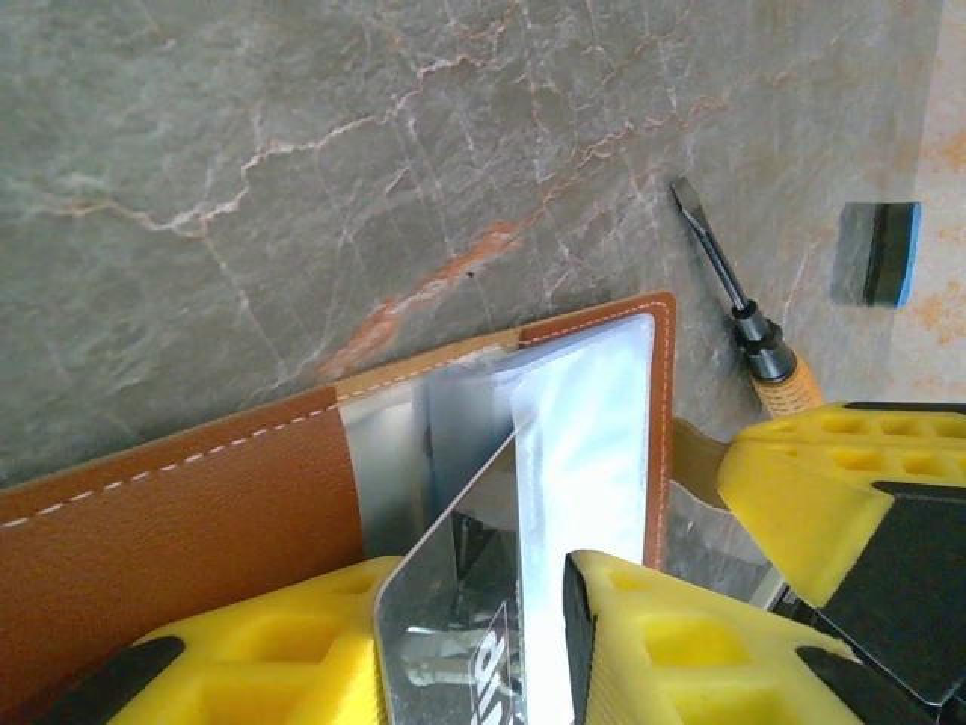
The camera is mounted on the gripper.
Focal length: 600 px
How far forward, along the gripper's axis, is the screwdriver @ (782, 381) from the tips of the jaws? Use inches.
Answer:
5.3 in
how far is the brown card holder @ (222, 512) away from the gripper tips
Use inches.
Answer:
1.6 in
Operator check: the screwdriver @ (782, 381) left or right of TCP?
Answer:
right
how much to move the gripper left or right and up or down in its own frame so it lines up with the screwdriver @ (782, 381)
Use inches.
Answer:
right by 4.6 in / down by 1.3 in
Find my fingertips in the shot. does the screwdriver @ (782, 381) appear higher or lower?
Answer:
higher
